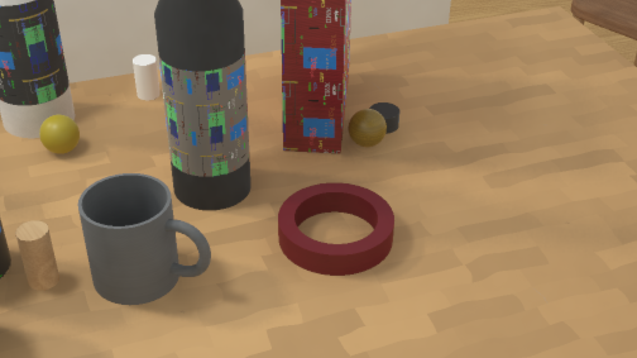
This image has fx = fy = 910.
nearer the camera, pixel x=172, y=12 or the ball near x=60, y=134	Pixel x=172, y=12
the cylinder near x=145, y=76 depth value	1009 millimeters
larger camera distance pixel x=51, y=320 or pixel x=387, y=162	Pixel x=387, y=162
pixel x=351, y=163 distance from viewpoint	931 millimeters
